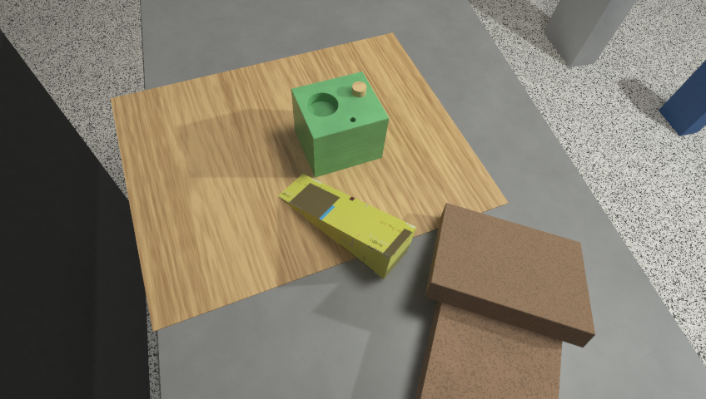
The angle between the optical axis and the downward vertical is 31 degrees.
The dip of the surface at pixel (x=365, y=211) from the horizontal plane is 20 degrees.
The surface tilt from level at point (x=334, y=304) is 0 degrees.
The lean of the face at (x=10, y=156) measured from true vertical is 0 degrees.
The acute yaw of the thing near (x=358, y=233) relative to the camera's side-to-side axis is 40 degrees.
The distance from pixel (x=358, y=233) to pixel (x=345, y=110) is 6 in.
